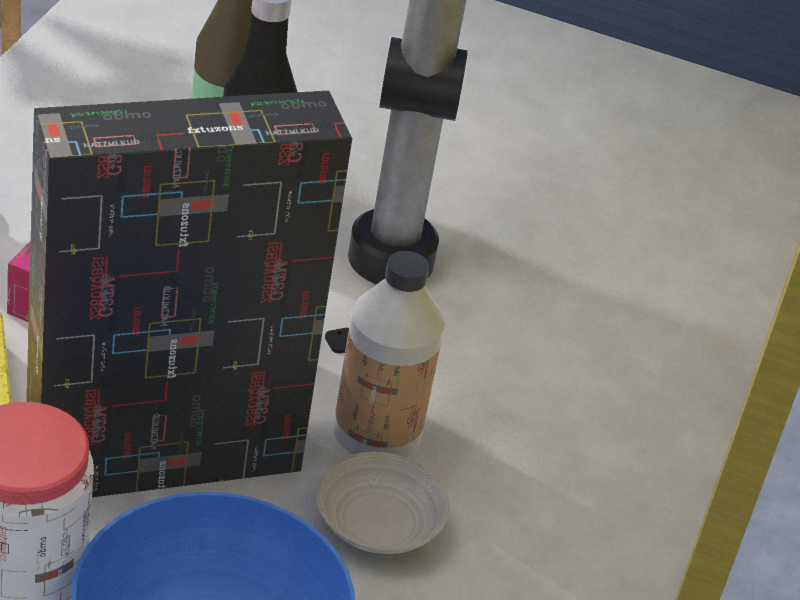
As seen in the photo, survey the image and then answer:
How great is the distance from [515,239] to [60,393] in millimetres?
514

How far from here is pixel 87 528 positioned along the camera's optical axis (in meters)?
1.247

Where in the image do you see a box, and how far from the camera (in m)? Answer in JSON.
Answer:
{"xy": [184, 280], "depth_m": 1.271}

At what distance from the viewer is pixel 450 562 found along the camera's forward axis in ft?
4.532

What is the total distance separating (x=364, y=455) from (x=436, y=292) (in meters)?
0.236

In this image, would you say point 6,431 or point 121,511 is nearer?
point 6,431

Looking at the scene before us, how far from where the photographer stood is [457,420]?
1.496 m

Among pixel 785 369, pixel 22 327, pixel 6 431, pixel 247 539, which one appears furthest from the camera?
pixel 22 327

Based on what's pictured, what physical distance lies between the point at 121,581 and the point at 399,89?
444 millimetres

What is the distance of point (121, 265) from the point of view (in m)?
1.247

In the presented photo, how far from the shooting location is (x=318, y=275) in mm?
1305

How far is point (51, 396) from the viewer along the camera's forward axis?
1303 millimetres

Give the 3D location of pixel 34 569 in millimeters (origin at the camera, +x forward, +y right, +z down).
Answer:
(1223, -231, 170)

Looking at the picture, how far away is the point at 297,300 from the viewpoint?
1.314 metres

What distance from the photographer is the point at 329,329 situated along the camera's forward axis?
5.105 feet

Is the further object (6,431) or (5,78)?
(5,78)

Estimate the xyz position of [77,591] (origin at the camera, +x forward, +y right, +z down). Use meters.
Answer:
(1.228, -0.205, 0.185)

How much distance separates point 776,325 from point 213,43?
0.808 m
